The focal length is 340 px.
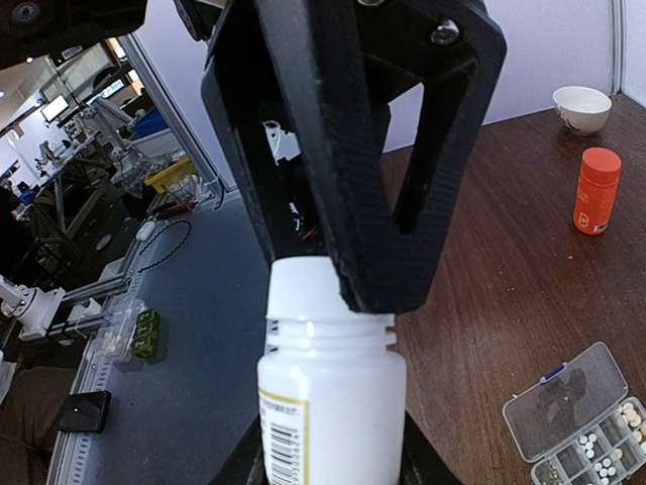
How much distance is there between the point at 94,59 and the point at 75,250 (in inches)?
86.41

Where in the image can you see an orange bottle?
(596, 190)

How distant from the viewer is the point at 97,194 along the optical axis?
10.982ft

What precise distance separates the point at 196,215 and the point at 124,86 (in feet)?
12.331

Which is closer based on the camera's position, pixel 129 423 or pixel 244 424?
pixel 244 424

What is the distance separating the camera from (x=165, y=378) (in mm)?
455

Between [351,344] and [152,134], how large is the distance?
966 mm

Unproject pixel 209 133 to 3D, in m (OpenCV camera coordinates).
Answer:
(-0.259, -0.232, 0.695)

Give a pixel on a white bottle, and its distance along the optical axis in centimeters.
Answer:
(328, 404), 5.9 centimeters

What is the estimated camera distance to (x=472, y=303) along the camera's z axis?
37.8 centimetres

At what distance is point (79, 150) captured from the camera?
2.991m

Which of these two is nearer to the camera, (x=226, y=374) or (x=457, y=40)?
(x=457, y=40)

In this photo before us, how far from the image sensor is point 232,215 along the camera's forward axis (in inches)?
27.69

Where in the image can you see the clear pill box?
(550, 404)

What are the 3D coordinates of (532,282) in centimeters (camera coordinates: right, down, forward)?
(24.7, 5.1, 36.2)

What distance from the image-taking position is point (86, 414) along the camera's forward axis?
1.416 ft

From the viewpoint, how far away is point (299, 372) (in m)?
0.061

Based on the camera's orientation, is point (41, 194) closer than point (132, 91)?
Yes

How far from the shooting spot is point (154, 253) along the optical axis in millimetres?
724

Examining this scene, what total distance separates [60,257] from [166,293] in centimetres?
291.8

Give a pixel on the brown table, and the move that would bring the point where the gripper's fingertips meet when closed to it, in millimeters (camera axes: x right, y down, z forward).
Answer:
(505, 303), offset (206, 20, 268)
